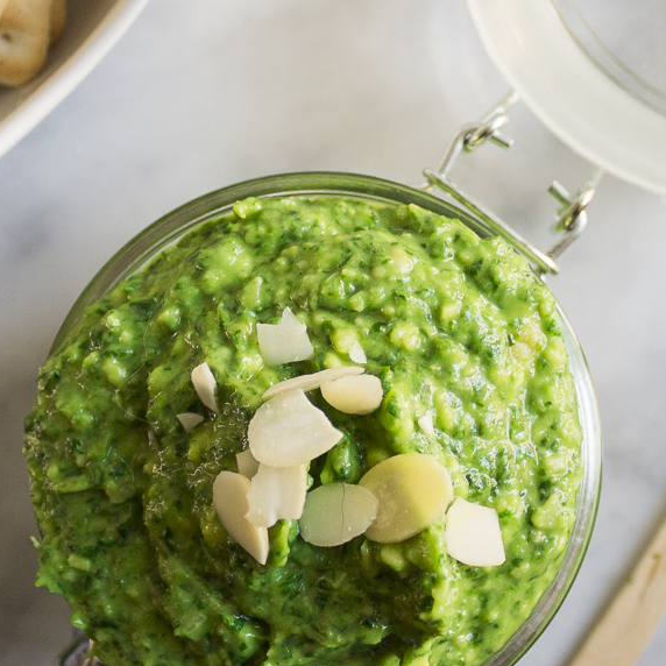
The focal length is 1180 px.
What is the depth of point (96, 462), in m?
0.17
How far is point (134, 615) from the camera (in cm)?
17.7
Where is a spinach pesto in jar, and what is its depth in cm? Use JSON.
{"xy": [304, 590], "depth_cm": 16.3}
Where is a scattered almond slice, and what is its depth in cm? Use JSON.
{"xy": [311, 380], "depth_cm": 15.5}
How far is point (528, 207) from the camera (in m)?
0.23
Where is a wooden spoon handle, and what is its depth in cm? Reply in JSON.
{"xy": [631, 616], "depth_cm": 23.1}
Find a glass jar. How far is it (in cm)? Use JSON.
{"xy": [587, 448], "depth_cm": 20.5}
